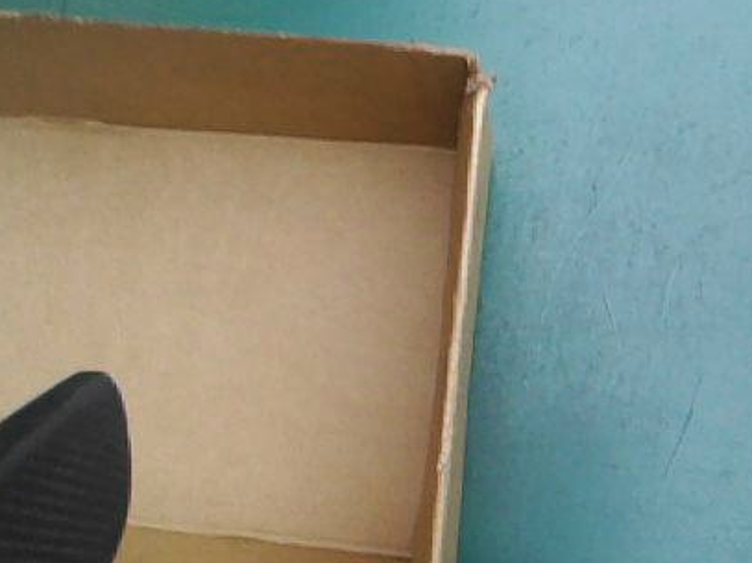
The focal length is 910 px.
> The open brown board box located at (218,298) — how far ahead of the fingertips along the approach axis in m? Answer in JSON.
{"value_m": 0.260}
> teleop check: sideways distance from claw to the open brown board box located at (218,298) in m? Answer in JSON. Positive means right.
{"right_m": -0.099}
